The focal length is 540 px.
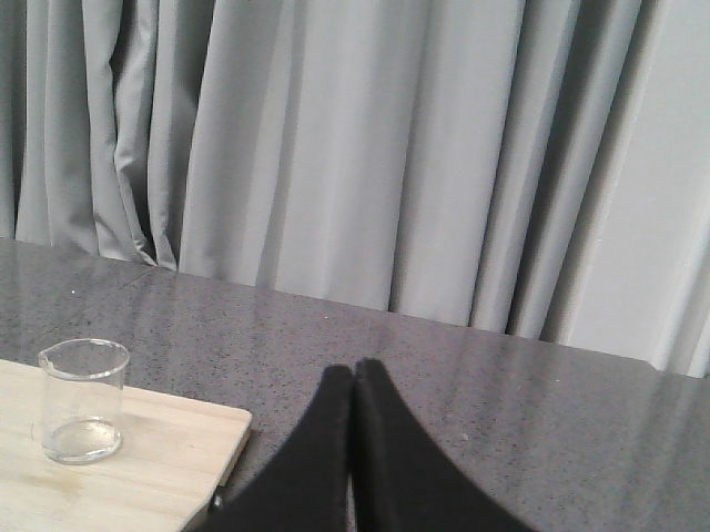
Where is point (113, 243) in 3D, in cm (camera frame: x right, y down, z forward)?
(-33.5, -1.5, 74.6)

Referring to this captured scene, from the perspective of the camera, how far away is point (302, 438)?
8.3 centimetres

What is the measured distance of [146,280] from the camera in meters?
0.689

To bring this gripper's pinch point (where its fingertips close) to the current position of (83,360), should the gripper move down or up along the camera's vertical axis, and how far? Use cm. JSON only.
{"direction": "down", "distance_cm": 3.4}

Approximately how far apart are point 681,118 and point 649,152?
0.051m

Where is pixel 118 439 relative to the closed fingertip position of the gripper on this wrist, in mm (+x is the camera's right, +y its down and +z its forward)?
(-155, 87, 235)

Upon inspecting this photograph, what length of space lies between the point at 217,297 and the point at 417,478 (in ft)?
2.062

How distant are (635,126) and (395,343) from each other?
1.264 ft

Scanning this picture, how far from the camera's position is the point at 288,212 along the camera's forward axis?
748mm

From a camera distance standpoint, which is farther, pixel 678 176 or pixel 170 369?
pixel 678 176

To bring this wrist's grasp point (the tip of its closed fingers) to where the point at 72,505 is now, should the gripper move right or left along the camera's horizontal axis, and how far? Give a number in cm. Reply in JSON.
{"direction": "left", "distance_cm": 15.6}

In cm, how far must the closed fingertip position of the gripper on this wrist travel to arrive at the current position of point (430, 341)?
55.0

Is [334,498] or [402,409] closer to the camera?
[334,498]

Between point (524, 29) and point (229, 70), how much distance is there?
1.180 ft

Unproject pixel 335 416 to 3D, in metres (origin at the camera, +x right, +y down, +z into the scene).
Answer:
(-0.004, 0.026, 0.089)

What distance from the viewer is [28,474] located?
313mm

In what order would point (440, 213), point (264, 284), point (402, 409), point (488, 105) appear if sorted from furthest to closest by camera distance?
point (264, 284), point (440, 213), point (488, 105), point (402, 409)

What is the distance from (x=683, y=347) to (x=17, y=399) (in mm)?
729

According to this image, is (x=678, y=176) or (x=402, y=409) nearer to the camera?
(x=402, y=409)

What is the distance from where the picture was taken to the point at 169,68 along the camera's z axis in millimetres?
664

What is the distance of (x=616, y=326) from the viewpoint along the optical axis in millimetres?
715

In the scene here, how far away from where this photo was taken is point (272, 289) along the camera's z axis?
735 mm

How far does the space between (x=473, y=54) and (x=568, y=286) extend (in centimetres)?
32.4

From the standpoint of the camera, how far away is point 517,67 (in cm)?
66.0

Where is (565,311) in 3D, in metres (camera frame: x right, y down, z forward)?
(0.277, 0.077, 0.731)

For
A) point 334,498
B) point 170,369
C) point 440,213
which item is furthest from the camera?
point 440,213

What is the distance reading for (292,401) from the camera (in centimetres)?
47.1
